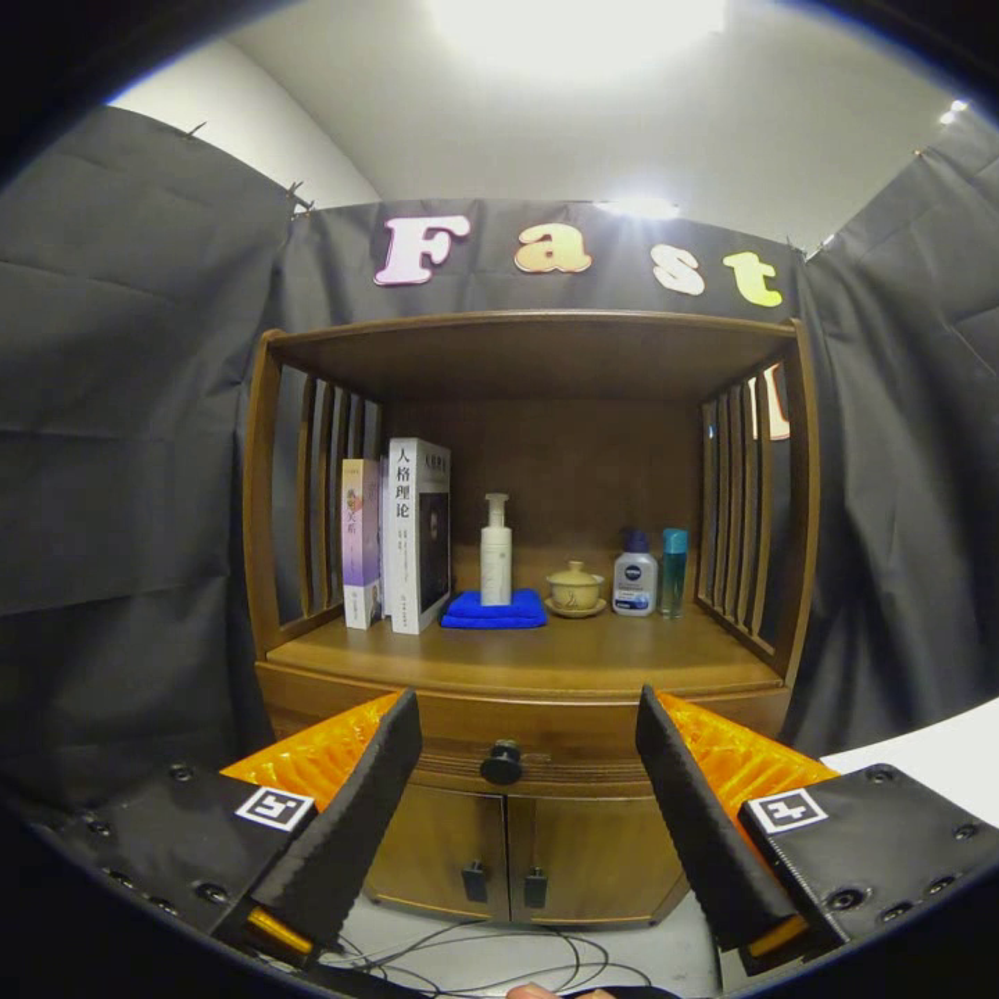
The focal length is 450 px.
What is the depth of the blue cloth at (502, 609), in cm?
57.9
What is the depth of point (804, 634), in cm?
35.0
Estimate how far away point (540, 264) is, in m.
1.048
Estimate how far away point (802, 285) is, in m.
1.083
